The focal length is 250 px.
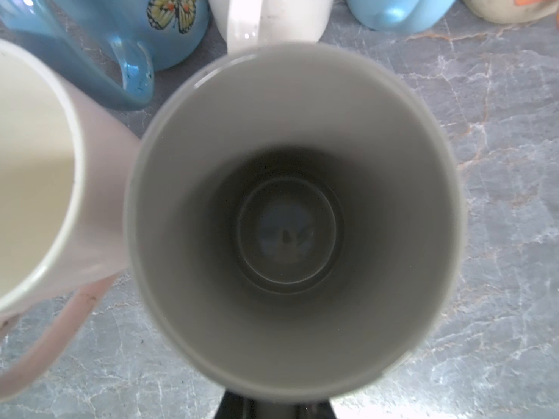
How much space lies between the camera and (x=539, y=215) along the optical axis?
176 millimetres

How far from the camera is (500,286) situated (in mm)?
172

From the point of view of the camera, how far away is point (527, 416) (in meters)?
0.166

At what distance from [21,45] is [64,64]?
0.013 metres

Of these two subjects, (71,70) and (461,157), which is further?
(461,157)

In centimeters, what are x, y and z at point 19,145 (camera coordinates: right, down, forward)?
(-12.2, -2.8, 11.7)

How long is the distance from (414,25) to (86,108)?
18.7 centimetres

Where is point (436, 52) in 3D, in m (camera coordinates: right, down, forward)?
(0.113, -0.106, 0.185)

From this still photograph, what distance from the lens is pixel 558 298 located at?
0.172 metres

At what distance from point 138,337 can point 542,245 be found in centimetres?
27.8

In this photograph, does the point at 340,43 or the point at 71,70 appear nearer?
the point at 71,70

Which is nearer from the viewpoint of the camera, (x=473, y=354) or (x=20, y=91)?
(x=20, y=91)

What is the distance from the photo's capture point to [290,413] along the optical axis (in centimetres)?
6.2

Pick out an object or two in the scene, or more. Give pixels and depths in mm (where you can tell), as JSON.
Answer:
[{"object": "plain grey cylindrical mug", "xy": [292, 221]}, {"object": "blue glazed mug", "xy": [103, 13], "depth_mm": 125}]

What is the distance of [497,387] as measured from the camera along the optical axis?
0.167 m

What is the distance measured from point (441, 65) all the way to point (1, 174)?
0.266 meters

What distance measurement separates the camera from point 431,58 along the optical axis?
0.184 metres

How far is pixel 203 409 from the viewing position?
0.166 meters
